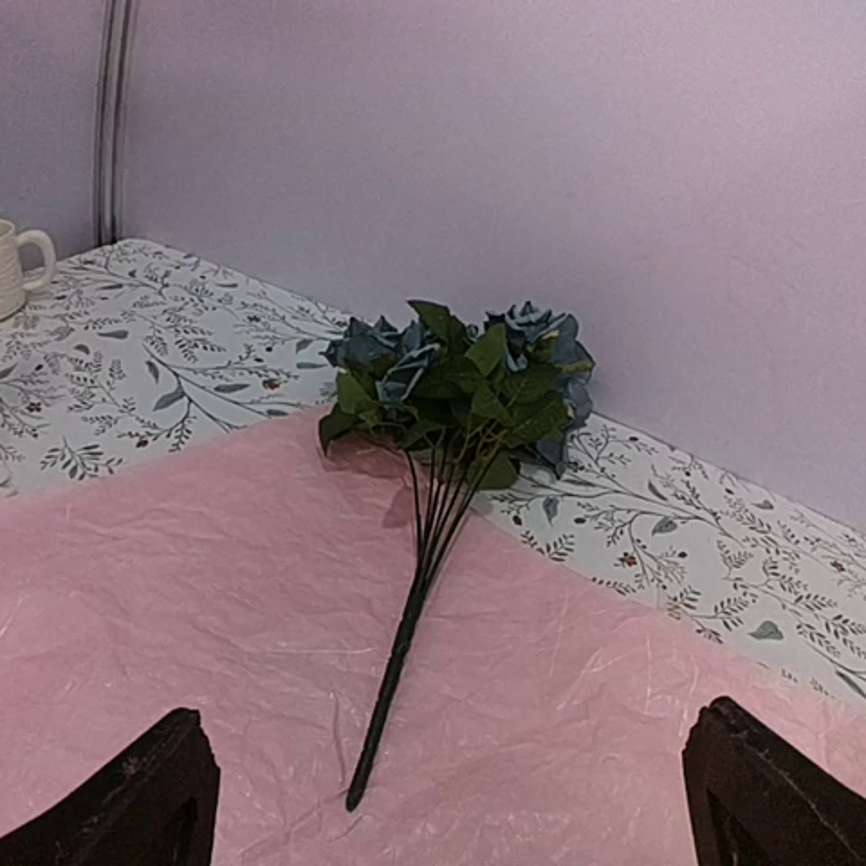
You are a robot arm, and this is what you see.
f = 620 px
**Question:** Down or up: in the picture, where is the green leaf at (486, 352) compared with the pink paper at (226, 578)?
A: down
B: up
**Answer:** B

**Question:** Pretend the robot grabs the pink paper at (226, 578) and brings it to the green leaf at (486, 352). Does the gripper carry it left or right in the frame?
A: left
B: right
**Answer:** B

